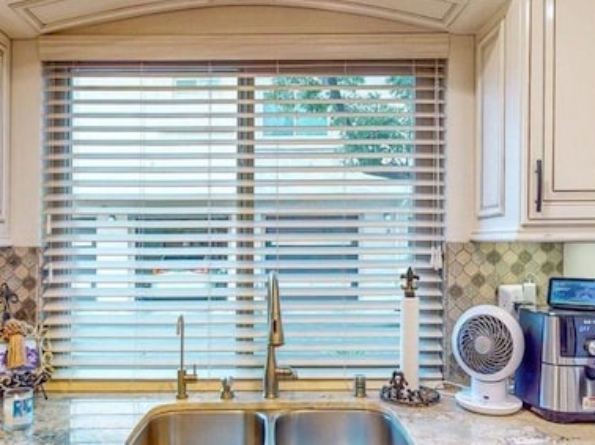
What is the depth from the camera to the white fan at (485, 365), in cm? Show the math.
Opposite edges: (487, 304), (487, 414)
Physical span across the line of sight ≈ 33.2 cm
Span in the image = 414 - 304 = 110 px
Focal length ≈ 530 px
Depth = focal length · physical span / span in the image = 530 · 33.2 / 110 = 160.0 cm
